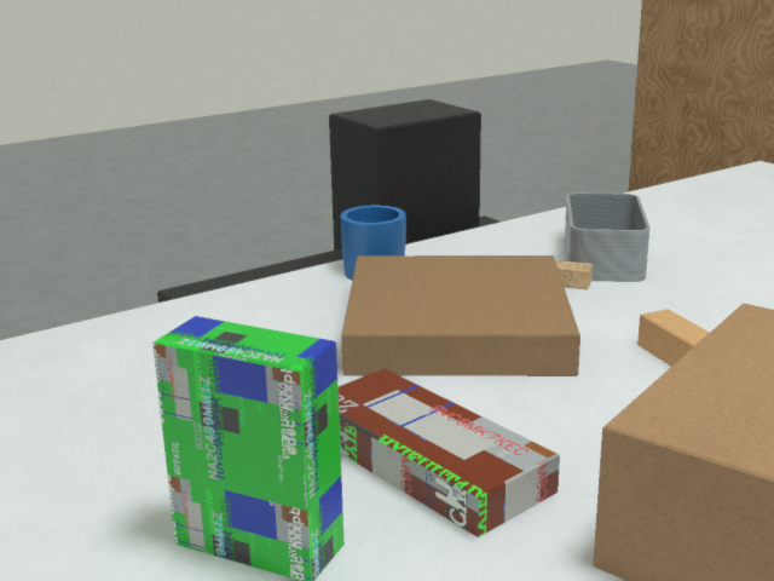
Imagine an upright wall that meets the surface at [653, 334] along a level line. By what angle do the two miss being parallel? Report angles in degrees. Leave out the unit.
0
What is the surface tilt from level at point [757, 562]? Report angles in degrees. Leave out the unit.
90
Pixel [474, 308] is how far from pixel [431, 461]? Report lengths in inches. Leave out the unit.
6.0
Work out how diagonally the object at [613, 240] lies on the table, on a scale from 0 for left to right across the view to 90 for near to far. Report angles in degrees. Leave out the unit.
83
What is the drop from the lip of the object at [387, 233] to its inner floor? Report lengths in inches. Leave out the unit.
1.4
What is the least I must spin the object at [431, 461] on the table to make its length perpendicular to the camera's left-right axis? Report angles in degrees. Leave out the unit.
40
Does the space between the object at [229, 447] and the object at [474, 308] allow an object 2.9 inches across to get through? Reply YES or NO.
YES.
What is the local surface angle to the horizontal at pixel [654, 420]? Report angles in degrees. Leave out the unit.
0
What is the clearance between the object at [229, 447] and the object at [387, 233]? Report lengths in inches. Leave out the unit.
10.2
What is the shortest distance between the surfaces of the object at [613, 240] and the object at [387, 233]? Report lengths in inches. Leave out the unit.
4.1
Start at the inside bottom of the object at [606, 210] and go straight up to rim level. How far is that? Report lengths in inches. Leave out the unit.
1.3
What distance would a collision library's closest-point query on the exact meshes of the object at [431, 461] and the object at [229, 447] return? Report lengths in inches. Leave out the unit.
1.6
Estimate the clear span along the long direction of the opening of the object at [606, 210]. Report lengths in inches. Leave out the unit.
3.2
